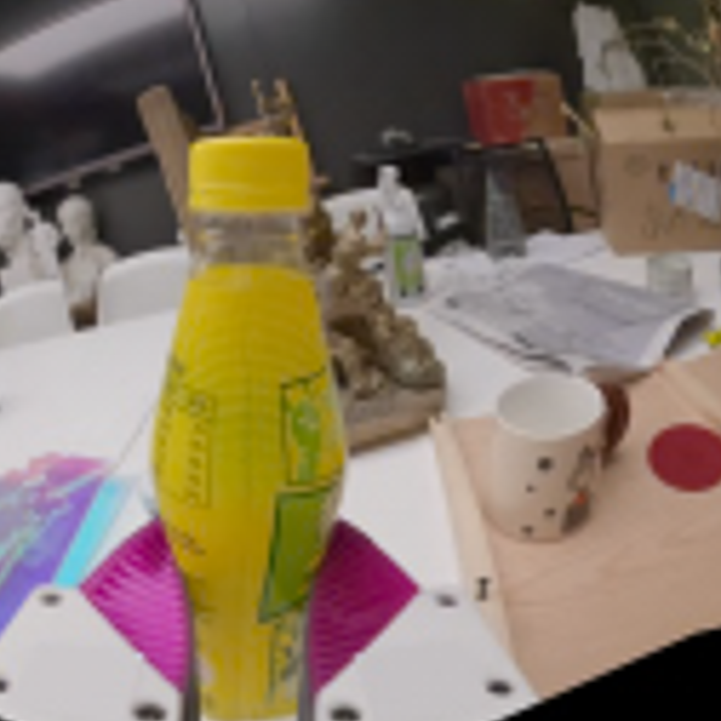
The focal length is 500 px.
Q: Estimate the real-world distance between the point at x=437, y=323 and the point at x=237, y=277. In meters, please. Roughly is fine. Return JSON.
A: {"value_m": 0.67}
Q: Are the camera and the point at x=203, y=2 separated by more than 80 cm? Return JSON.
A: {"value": true}
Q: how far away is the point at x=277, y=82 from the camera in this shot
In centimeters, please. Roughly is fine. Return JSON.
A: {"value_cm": 212}
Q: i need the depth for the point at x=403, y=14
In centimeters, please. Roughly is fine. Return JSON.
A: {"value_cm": 207}
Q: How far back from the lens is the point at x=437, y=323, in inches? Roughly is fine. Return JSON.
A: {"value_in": 30}
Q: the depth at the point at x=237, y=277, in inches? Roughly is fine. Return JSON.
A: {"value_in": 4}
